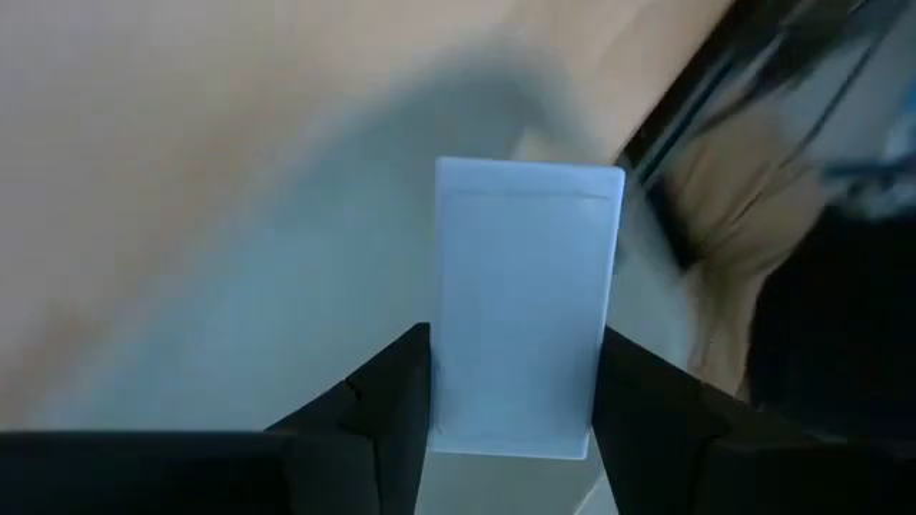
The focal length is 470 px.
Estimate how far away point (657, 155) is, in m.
0.240
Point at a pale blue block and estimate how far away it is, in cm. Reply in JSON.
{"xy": [523, 286], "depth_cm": 8.9}
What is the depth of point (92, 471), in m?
0.035
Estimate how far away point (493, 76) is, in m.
0.175
